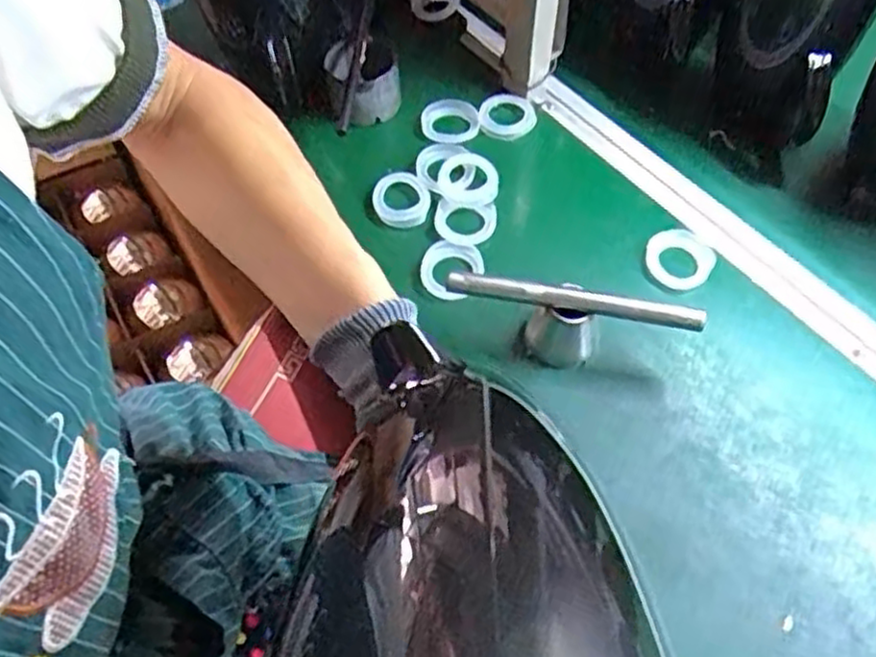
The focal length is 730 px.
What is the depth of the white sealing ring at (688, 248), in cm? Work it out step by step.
Edges: (644, 260), (716, 260)
True size: about 6.5 cm
Apparent size = 716 - 644 = 72 px
Depth = focal length * true size / apparent size = 730 * 6.5 / 72 = 65.9 cm
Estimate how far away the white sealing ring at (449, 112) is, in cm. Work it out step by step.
Edges: (420, 121), (478, 121)
True size: about 6.0 cm
Apparent size = 478 - 420 = 58 px
Depth = focal length * true size / apparent size = 730 * 6.0 / 58 = 75.5 cm
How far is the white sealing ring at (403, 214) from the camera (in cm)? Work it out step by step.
Edges: (371, 199), (431, 199)
True size: about 5.7 cm
Apparent size = 431 - 371 = 60 px
Depth = focal length * true size / apparent size = 730 * 5.7 / 60 = 69.3 cm
